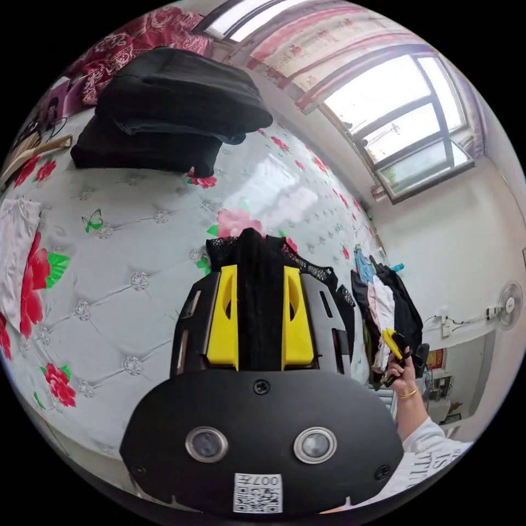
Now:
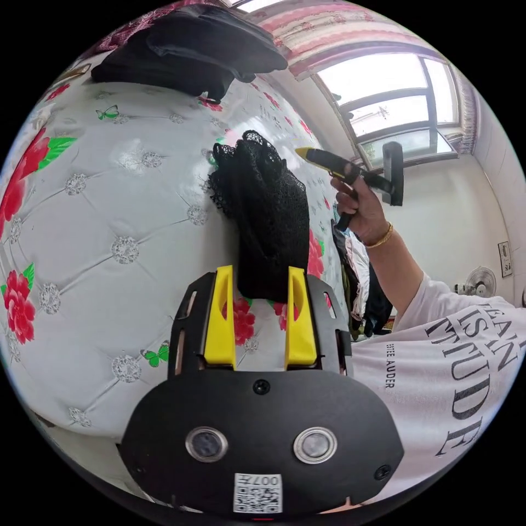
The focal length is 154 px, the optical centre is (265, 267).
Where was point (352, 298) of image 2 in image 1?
[373, 352]
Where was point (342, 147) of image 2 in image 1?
[360, 178]
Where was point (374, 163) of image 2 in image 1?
[396, 190]
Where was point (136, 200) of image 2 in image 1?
[135, 326]
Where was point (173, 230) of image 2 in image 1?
[169, 349]
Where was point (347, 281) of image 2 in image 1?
[368, 336]
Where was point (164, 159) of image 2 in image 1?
[152, 278]
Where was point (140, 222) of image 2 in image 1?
[142, 344]
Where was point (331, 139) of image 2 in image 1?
[349, 171]
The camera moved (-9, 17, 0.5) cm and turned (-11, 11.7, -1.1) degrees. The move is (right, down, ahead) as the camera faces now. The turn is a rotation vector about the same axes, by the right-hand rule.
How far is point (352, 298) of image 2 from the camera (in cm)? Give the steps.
Match in image 1: (373, 352)
Lens distortion: too large to triangulate
Estimated depth ~ 91.8 cm
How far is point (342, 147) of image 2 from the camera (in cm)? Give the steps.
Match in image 1: (360, 178)
Lens distortion: too large to triangulate
Estimated depth ~ 161.4 cm
